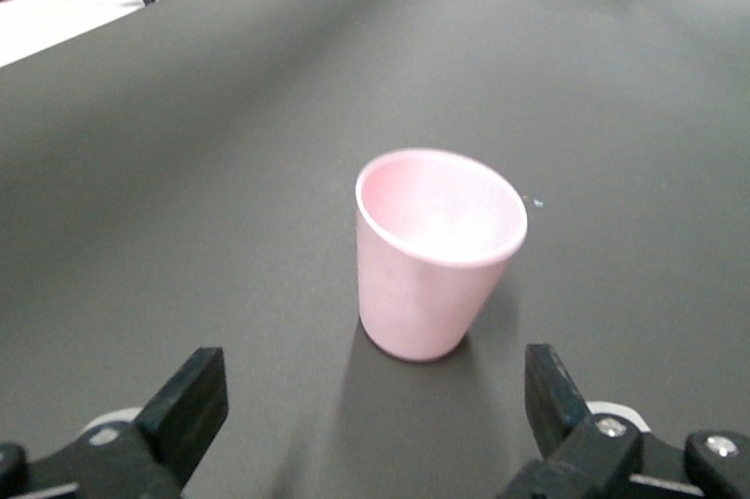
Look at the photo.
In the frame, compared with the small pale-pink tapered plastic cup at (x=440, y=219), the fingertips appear lower.
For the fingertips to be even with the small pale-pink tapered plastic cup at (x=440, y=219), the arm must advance 10.1 cm.
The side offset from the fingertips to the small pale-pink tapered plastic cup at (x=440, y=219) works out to 2.5 cm right.
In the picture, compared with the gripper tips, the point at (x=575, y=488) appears lower.
